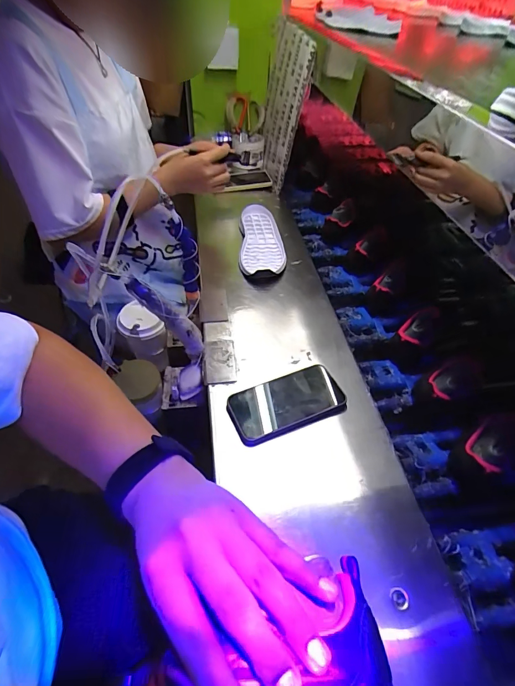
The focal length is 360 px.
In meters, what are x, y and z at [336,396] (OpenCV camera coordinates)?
(0.116, 0.078, 0.526)

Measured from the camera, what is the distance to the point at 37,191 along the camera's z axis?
1.967 ft

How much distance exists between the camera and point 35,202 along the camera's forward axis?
606mm

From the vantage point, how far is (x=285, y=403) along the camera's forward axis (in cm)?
51.8

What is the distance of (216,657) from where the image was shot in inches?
7.05

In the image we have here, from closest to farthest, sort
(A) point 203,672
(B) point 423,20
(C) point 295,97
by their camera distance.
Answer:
(A) point 203,672 < (C) point 295,97 < (B) point 423,20

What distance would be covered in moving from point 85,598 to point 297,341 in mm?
449

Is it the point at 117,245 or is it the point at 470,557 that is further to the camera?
the point at 117,245

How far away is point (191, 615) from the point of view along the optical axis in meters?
0.190

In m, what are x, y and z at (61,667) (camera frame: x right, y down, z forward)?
(-0.213, 0.353, 0.393)

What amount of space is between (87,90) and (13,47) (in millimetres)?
116

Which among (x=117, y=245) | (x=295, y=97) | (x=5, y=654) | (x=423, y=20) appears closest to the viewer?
(x=5, y=654)

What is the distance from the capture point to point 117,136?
680 millimetres

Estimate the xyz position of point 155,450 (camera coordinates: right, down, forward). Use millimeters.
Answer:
(-84, 89, 300)

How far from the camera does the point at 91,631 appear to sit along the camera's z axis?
41.3cm

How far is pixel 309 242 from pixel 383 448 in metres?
0.601

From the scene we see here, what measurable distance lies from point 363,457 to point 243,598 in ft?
1.097

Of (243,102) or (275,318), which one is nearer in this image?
(275,318)

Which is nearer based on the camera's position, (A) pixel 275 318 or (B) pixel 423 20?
(A) pixel 275 318

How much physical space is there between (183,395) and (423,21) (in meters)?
1.384

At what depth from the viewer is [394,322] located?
715 millimetres

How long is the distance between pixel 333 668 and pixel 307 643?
2.2cm

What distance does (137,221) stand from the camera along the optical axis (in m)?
0.797
